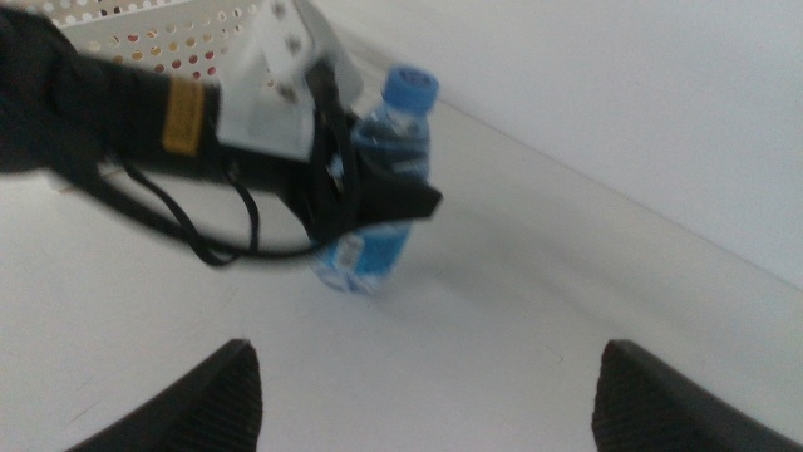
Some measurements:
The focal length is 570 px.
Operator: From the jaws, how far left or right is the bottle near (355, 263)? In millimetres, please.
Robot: left 39 mm
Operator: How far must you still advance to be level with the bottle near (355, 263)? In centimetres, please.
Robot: around 24.8 cm
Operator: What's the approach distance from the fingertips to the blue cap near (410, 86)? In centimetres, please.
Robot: around 22.3 cm
